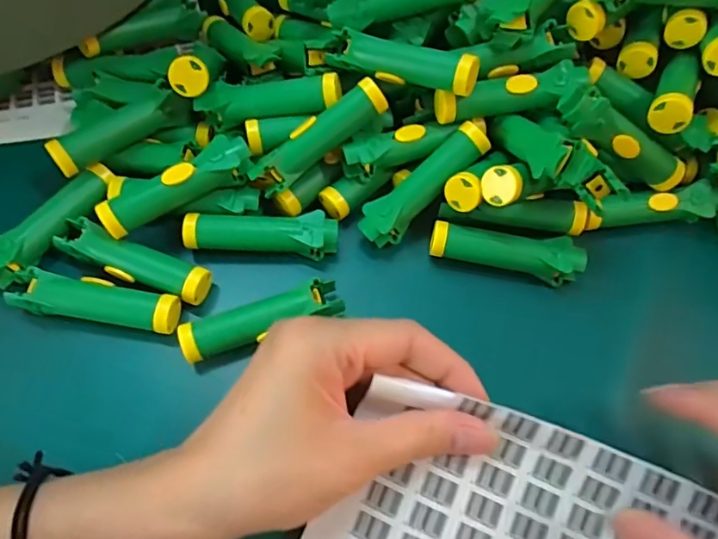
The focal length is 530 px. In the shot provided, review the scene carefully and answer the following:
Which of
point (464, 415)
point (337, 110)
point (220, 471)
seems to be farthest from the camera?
point (337, 110)

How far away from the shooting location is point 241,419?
7.71 inches

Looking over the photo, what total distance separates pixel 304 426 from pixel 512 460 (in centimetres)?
9.2

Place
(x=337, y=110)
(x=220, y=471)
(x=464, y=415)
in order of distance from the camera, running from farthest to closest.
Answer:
(x=337, y=110), (x=464, y=415), (x=220, y=471)

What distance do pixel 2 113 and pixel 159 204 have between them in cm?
14.0

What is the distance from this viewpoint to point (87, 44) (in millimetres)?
311

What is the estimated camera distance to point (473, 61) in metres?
0.259

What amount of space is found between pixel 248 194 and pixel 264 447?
0.480ft

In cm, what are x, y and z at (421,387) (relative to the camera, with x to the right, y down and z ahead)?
(2.6, 4.9, 21.8)

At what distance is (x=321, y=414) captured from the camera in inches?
7.87

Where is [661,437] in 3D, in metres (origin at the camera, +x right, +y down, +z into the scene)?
(0.150, 0.083, 0.262)

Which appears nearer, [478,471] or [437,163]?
[478,471]

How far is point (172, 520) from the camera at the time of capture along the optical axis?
189 millimetres

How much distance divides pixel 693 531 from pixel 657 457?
4.9 cm

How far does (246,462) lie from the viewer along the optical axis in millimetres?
190

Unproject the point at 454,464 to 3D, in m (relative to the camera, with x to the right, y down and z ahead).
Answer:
(0.041, 0.083, 0.226)

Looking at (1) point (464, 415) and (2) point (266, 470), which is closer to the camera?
(2) point (266, 470)

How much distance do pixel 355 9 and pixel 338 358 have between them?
0.193m

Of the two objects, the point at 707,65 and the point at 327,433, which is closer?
the point at 327,433

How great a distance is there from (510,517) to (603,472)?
4.3 cm

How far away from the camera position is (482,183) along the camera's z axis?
26.4cm

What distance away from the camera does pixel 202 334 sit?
0.258 m

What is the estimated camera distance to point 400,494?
0.224m
